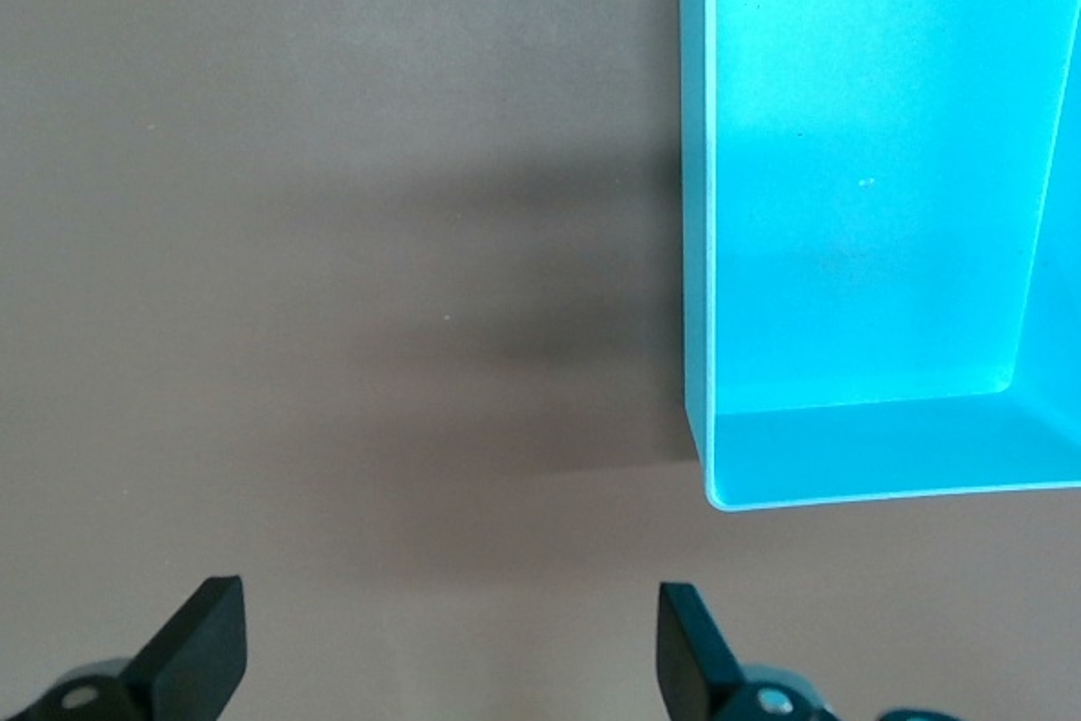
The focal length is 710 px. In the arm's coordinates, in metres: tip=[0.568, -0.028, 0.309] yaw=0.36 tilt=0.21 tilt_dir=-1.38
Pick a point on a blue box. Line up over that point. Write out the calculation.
Blue box: pixel (882, 69)
Where the gripper would land: (498, 282)
Gap right in the image ≈ 0.227 m
Gap up in the image ≈ 0.127 m
Image right, in the arm's axes = (cos(yaw), sin(yaw)) = (cos(0.36), sin(0.36)) = (0.936, 0.352)
Image up, in the arm's axes = (-sin(yaw), cos(yaw)) = (-0.352, 0.936)
Move = gap right × image right + gap up × image up = 0.227 × (0.936, 0.352) + 0.127 × (-0.352, 0.936) = (0.168, 0.199) m
Target = tip + move = (0.568, -0.028) + (0.168, 0.199) = (0.736, 0.171) m
Length of the move = √(0.168² + 0.199²) = 0.260 m
Already lined up (within 0.02 m)? 0.260 ≥ 0.02, so no
